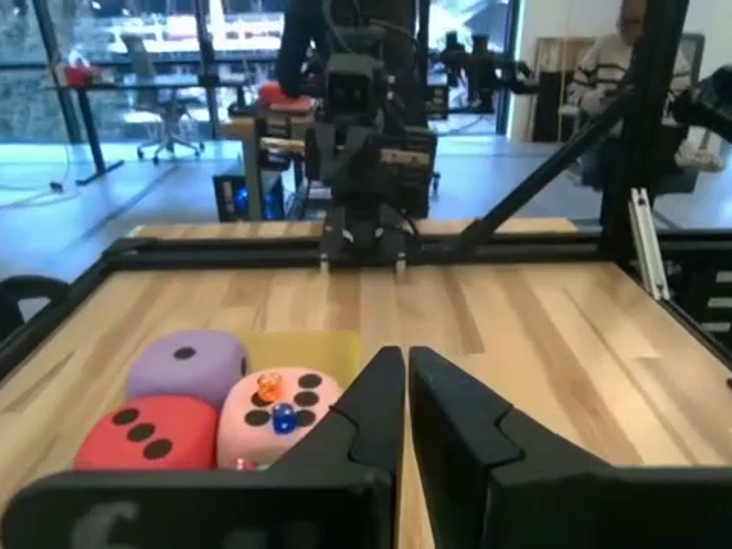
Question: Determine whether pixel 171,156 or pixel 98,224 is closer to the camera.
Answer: pixel 98,224

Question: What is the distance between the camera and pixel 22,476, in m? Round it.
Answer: 0.4 m

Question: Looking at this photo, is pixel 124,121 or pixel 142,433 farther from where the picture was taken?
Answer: pixel 124,121

